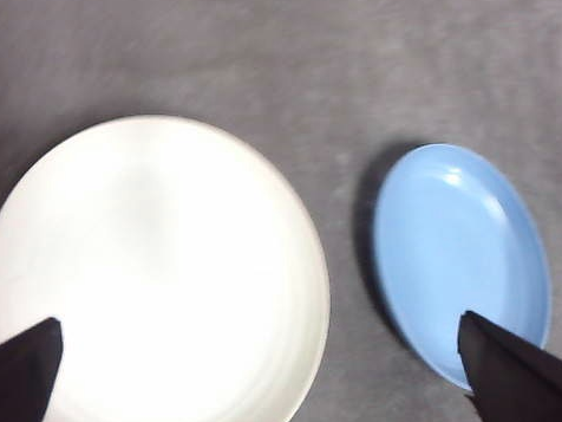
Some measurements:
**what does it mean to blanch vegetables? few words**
Boil briefly, then chill in ice water

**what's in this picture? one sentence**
A round white dish and an oval blue dish sit on a surface, with dark gripper fingers at the lower left and right edges.

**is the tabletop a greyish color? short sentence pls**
Yes, the surface is greyish.

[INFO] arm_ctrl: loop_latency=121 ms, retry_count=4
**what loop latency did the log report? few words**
121 ms

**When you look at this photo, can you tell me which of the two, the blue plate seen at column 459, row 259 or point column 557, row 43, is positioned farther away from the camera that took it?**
point column 557, row 43

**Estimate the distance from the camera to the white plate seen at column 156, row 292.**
about 31.9 cm

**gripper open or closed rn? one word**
Open

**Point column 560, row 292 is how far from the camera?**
about 54.2 cm

